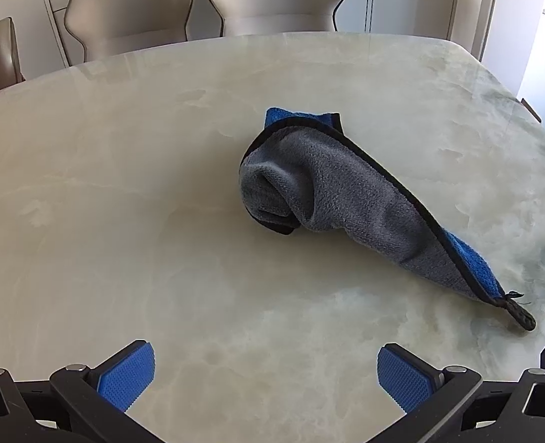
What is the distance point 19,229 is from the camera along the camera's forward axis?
14.50 inches

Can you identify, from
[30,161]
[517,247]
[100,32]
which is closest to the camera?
[517,247]

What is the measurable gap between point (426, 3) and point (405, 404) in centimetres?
161.7

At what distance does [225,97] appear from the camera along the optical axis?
518 mm

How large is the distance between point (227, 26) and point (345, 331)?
3.783ft

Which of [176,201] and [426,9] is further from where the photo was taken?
[426,9]

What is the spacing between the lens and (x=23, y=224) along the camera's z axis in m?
0.372

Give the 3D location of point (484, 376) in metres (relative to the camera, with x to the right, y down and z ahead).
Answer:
(0.169, 0.118, 0.243)

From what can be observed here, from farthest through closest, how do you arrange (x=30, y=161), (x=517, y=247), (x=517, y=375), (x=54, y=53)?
(x=54, y=53) → (x=30, y=161) → (x=517, y=247) → (x=517, y=375)

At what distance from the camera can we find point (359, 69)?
577mm

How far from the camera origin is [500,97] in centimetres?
53.6

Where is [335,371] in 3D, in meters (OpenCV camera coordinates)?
(0.047, 0.110, 0.257)

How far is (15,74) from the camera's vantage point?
35.20 inches

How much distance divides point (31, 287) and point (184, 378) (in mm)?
192

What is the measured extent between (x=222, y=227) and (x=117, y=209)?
121 mm

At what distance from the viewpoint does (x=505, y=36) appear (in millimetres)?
1110

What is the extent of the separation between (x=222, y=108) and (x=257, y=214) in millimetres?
235

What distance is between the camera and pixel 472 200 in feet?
1.213

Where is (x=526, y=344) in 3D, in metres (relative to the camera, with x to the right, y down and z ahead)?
(0.222, 0.100, 0.257)

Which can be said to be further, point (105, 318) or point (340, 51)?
point (340, 51)

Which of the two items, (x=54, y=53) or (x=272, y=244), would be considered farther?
(x=54, y=53)

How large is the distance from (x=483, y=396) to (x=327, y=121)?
39.1cm

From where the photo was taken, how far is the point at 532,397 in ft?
0.238
